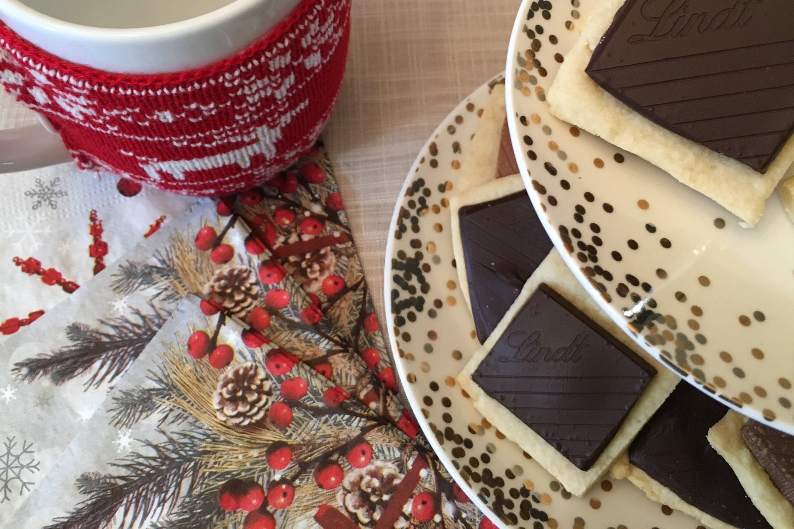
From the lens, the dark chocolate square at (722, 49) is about 171 millimetres away.
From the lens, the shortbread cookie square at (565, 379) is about 224 millimetres away.
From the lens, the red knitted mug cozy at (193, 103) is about 197 millimetres away.
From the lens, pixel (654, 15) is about 173 millimetres away.
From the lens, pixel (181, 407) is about 237 millimetres away.
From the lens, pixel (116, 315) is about 248 millimetres away.
